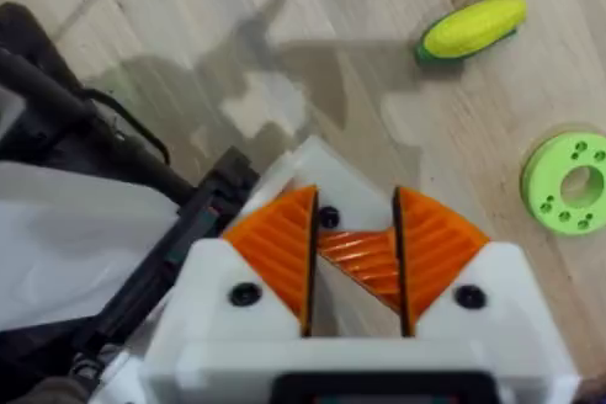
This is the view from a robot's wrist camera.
the yellow green-ended toy vegetable width across: 4 cm
the yellow green-ended toy vegetable longest visible dimension: 9 cm
